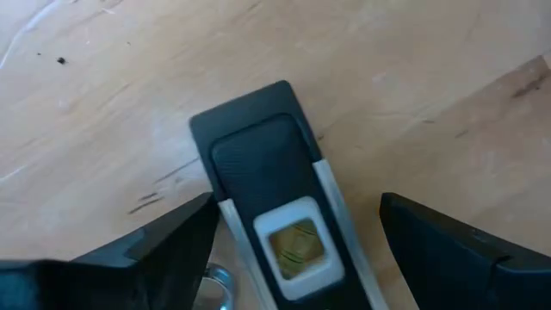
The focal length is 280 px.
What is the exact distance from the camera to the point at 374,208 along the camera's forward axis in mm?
107

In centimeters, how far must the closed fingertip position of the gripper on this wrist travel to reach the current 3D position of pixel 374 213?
2.8

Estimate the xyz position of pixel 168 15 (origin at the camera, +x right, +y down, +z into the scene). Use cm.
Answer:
(-4.1, -5.4, 10.5)

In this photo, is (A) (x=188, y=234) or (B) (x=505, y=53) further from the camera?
(B) (x=505, y=53)

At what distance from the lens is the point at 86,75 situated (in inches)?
4.11

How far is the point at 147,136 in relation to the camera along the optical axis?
0.345 feet

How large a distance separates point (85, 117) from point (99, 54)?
2.4 centimetres

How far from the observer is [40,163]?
104 mm

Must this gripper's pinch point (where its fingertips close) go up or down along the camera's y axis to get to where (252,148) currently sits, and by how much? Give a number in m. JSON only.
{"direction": "up", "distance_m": 0.022}

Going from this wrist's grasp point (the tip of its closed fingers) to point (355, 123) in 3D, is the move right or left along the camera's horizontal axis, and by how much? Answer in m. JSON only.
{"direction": "right", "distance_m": 0.020}

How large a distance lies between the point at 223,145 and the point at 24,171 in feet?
0.26

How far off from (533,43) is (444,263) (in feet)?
0.33

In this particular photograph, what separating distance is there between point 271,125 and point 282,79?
0.02m

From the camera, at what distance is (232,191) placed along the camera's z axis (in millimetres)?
93

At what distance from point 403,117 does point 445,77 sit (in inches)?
0.92

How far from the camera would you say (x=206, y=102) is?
10.6 cm

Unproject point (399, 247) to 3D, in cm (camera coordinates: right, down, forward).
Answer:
(4.1, 3.0, 9.3)

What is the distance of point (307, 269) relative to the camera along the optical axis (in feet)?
0.31

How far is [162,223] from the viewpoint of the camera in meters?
0.08

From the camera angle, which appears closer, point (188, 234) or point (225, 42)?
point (188, 234)

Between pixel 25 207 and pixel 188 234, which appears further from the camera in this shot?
pixel 25 207

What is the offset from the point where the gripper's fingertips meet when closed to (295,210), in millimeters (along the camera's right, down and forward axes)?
(-4, -1, -16)

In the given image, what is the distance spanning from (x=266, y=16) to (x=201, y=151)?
57 millimetres

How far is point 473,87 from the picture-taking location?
0.355 ft

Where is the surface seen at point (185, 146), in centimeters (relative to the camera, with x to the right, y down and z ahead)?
(-3.5, -0.4, 10.5)
